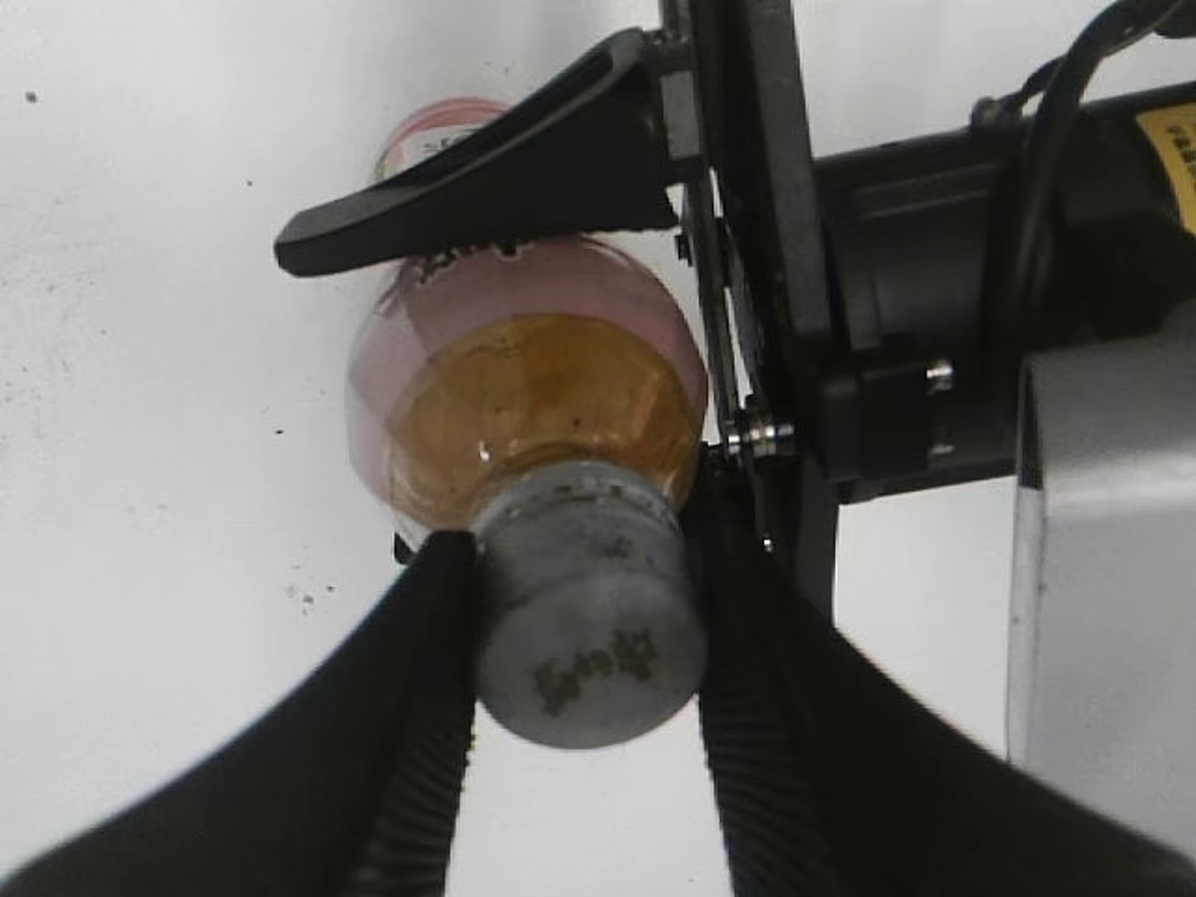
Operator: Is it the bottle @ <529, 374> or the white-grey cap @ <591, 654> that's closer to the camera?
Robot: white-grey cap
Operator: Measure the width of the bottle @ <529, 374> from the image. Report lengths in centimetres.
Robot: 4.9
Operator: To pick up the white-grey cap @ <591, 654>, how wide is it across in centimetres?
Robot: 2.4
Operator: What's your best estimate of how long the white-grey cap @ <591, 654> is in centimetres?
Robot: 3.5
